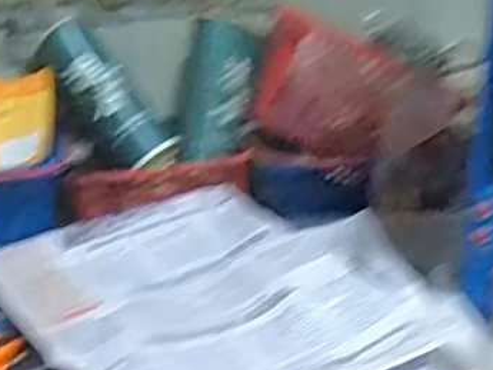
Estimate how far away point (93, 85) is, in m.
0.852
